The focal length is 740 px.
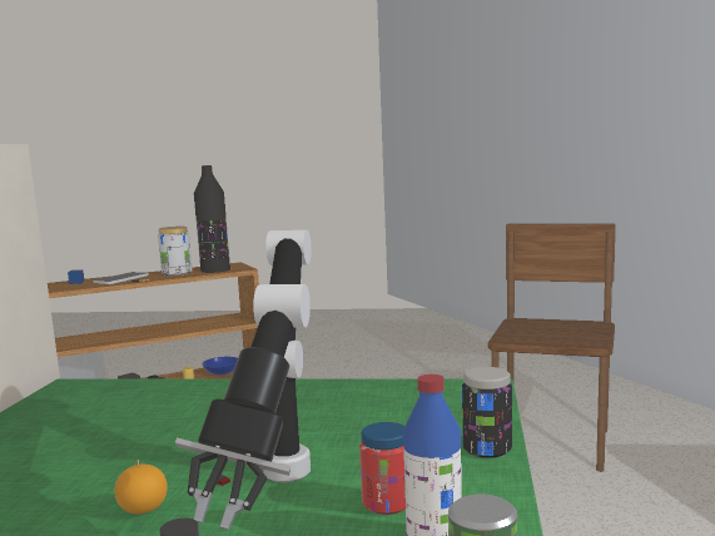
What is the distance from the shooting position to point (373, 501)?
0.936 m

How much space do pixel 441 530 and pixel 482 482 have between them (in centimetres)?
20.1

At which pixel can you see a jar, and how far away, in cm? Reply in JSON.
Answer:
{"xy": [487, 412], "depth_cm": 107.7}

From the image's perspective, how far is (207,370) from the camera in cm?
227.9

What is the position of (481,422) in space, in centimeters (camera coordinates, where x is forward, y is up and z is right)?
(108.2, -23.0, 18.4)

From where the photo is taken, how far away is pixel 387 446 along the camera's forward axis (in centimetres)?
92.1

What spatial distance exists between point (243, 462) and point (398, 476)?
0.229 metres

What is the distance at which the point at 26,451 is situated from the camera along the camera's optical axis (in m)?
1.207

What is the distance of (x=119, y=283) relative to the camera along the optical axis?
2094 millimetres

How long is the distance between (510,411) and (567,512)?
1442 millimetres

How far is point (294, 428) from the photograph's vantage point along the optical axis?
105.4cm

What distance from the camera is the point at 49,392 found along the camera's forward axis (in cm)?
150.8

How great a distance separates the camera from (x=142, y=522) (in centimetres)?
95.1

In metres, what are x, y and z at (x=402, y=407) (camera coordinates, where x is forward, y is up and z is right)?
(1.325, -0.253, 0.082)
